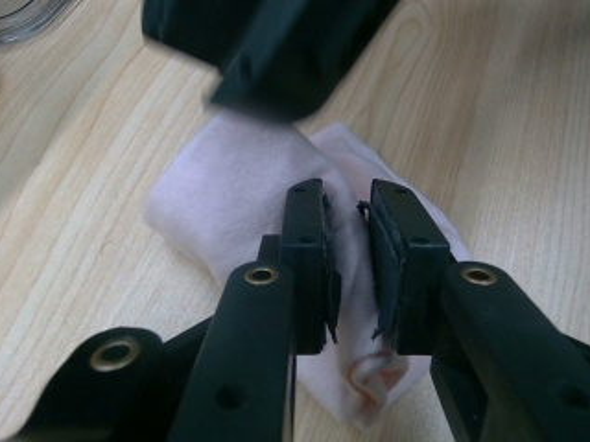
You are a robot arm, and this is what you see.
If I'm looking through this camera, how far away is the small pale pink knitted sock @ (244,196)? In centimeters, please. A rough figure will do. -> Around 9 centimeters
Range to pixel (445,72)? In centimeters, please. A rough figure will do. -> Around 15 centimeters
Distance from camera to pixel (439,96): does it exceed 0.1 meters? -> Yes
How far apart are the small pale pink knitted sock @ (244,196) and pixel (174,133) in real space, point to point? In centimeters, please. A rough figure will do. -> Around 8 centimeters
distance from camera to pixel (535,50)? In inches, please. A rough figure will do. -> Around 6 inches
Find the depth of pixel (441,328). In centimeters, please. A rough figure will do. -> Around 7 centimeters
